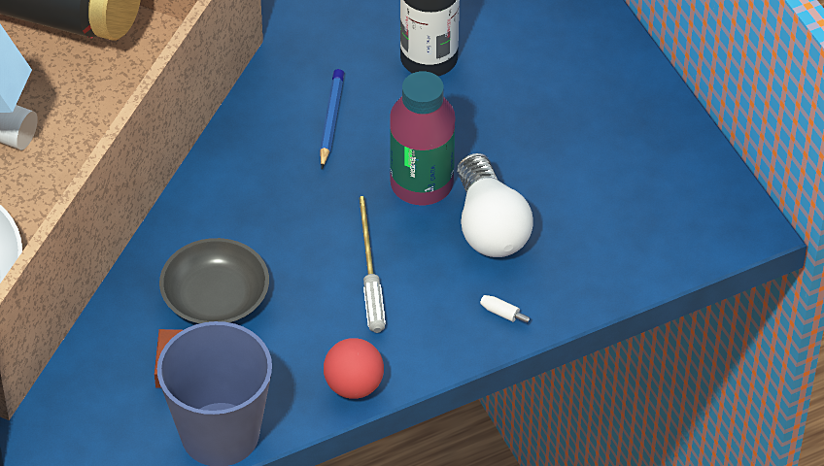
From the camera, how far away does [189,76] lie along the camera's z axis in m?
2.154

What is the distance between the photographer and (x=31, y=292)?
79.11 inches

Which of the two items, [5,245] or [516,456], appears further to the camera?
[516,456]

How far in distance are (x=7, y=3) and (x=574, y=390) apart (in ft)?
2.629

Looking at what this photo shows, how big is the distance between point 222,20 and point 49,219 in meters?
0.250

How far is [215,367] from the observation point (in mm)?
2032

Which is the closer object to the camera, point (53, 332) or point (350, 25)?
point (53, 332)

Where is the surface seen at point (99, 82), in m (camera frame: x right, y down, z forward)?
(-0.242, -0.117, 2.247)

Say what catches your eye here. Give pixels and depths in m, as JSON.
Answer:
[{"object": "screwdriver", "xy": [371, 282], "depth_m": 2.114}, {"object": "plug", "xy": [503, 309], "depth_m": 2.102}]

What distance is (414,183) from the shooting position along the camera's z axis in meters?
2.157

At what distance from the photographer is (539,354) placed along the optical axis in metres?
2.093

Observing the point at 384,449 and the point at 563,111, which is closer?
the point at 563,111

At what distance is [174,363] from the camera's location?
200.5cm

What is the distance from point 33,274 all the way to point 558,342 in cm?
38.2

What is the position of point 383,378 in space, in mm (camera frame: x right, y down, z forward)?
(-20, 104, 2075)

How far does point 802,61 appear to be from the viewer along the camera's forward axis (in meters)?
2.056

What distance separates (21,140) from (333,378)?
1.091 ft

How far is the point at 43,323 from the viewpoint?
204.9 cm
